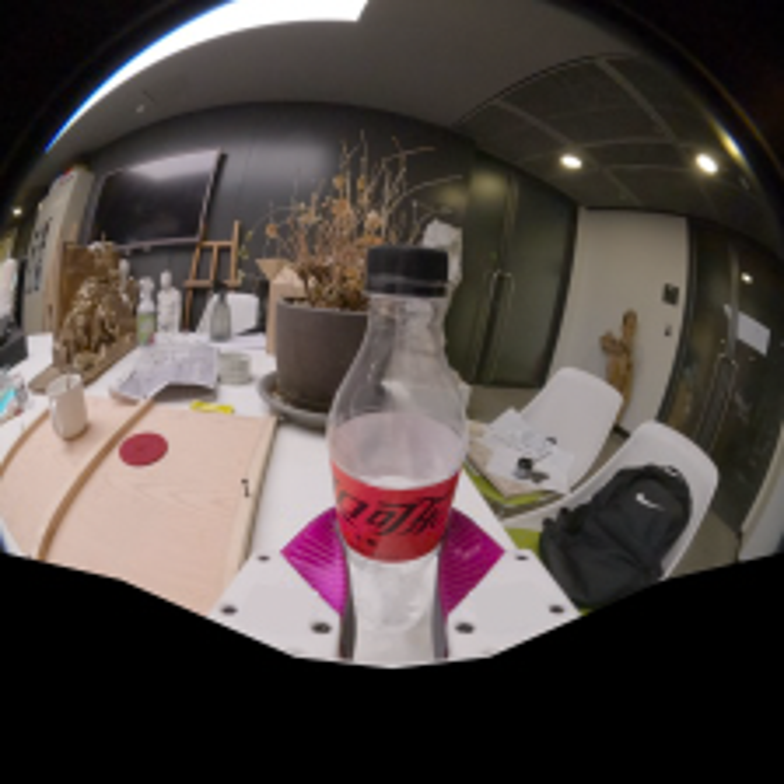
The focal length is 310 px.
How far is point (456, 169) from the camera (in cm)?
235.8
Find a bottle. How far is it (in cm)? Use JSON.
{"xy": [397, 425], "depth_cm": 9.0}
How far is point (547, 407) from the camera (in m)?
1.179
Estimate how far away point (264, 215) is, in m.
2.028
